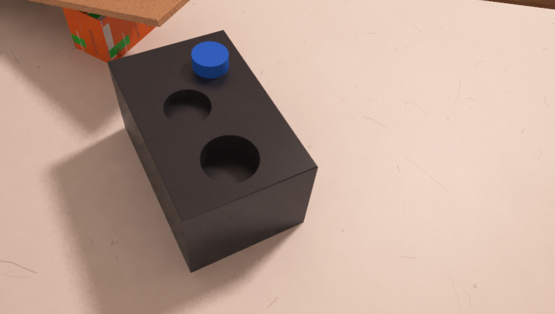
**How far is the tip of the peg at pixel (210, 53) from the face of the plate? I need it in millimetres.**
9 mm

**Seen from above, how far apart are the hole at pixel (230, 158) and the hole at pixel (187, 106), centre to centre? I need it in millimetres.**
40 mm

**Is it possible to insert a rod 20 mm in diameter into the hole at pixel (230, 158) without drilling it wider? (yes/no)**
yes

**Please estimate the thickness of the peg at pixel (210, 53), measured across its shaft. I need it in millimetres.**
20 mm

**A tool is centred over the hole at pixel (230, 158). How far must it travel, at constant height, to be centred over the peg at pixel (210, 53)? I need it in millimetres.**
65 mm

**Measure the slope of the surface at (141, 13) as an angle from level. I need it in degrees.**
15 degrees

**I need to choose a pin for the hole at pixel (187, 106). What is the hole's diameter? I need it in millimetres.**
25 mm

